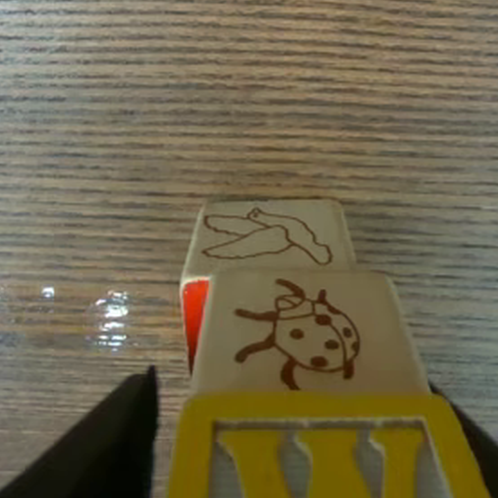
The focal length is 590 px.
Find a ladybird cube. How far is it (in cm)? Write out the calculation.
Location: (306, 331)
Opposite edges: (202, 331), (407, 331)
Size in the image = 407 - 202 = 205 px
Real size ≈ 2.8 cm
Distance = focal length · real size / size in the image = 590 · 2.8 / 205 = 8.1 cm
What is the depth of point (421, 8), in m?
0.11
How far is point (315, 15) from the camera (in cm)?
10.9
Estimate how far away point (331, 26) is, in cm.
11.0
